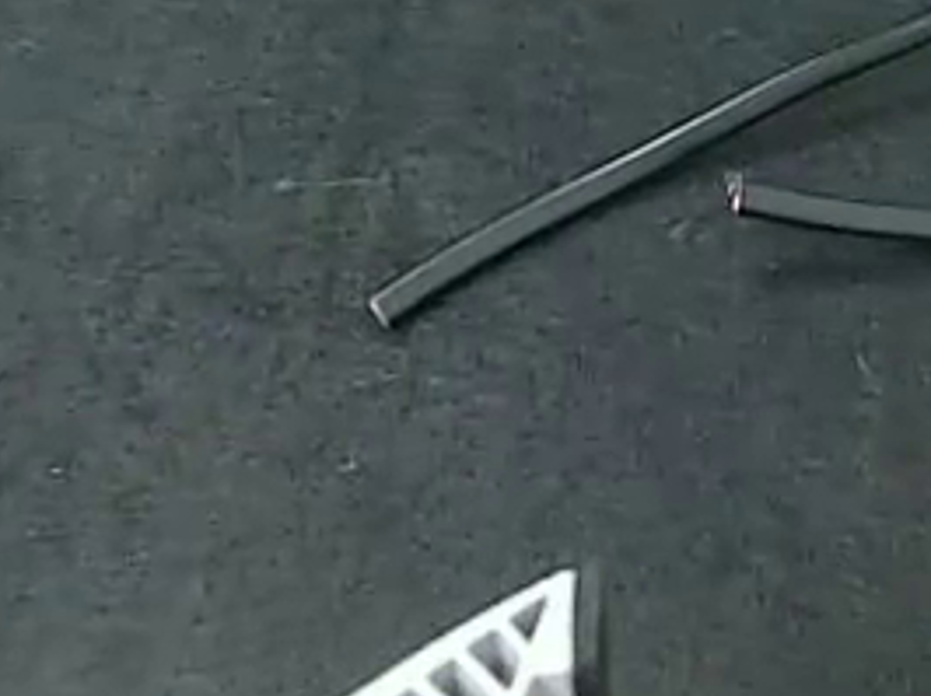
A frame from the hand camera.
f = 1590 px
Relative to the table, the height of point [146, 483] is zero millimetres.
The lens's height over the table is one hundred ninety-six millimetres.
